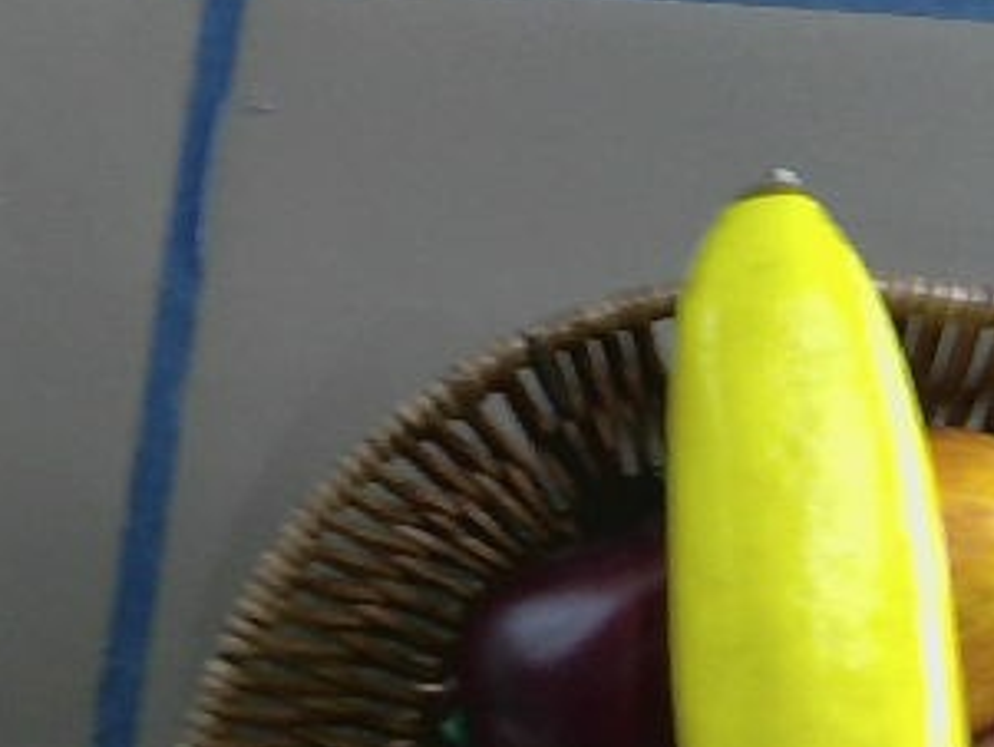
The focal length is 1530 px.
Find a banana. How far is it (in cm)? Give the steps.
Position in the image: (817, 652)
Edge pixels: (673, 608), (946, 583)
Apparent size = √((946 − 673)² + (608 − 583)²) = 274 px
Real size ≈ 3.9 cm
Distance from the camera = focal length × real size / apparent size = 1530 × 3.9 / 274 = 21.8 cm
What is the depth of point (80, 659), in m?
0.335
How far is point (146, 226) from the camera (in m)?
0.348
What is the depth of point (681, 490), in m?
0.242
